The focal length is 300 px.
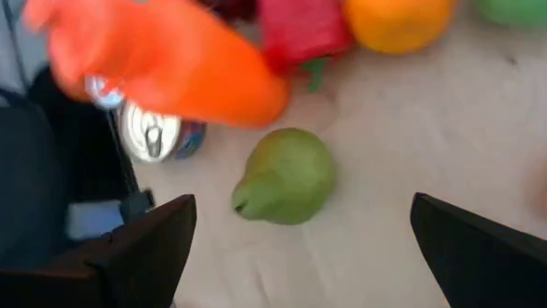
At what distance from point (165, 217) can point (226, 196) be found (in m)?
0.21

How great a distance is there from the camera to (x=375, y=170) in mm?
240

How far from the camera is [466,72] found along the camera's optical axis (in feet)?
0.70

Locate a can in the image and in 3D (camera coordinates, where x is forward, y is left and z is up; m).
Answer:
(151,134), at (0.298, 0.120, 0.019)

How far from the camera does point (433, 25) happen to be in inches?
7.12

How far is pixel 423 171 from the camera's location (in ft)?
0.74

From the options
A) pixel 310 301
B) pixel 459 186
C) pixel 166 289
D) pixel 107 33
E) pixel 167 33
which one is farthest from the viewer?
pixel 310 301

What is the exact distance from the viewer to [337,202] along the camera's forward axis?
0.827 feet

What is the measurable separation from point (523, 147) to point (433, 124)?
5.6 cm

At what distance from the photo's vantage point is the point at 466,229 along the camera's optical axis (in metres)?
0.08

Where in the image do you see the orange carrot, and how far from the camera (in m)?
(160, 62), 0.159 m

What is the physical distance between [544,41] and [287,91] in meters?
0.18

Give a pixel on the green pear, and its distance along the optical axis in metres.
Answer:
(286, 175), 0.208 metres

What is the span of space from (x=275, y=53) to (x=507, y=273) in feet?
0.61

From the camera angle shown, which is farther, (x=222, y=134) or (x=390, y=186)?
(x=222, y=134)

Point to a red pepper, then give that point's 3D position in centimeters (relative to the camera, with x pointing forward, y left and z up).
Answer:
(298,20), at (20.3, -1.7, 8.9)

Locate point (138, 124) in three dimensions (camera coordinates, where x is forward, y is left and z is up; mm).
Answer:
(305, 136, 29)

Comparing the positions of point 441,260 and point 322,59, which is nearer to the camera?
point 441,260

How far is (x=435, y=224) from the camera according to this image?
92 millimetres

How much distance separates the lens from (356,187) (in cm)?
24.6

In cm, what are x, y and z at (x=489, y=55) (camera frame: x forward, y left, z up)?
(20.8, -15.0, 6.9)
